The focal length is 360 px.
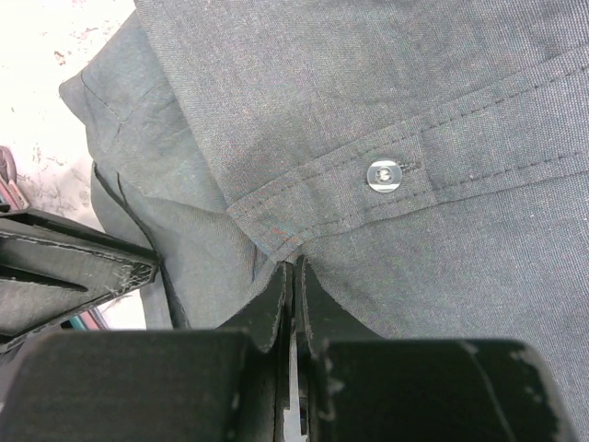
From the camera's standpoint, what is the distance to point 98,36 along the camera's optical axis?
213mm

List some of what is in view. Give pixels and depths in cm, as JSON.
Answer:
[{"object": "pale button", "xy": [385, 176], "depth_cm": 11.7}, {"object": "grey shirt", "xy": [368, 74], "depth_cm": 11.4}]

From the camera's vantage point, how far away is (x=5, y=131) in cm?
29.6

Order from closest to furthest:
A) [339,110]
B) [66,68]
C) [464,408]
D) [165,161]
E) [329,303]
1. [464,408]
2. [329,303]
3. [339,110]
4. [165,161]
5. [66,68]

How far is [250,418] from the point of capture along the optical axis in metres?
0.044

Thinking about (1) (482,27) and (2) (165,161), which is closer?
(1) (482,27)

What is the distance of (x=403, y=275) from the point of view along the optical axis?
13.0 centimetres

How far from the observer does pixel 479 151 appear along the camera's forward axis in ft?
0.340

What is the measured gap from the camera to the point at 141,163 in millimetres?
179

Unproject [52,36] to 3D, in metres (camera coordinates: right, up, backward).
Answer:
(-0.162, 0.122, -0.233)

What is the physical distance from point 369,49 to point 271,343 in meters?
0.092

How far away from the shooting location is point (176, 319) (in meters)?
0.232

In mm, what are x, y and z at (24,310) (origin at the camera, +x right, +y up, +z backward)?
(-140, -45, -182)

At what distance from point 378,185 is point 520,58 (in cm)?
5.1

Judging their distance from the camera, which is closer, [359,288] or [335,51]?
[335,51]

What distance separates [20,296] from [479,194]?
8.35 inches

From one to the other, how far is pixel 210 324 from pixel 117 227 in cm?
9.5

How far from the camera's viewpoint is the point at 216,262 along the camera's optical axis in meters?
0.191
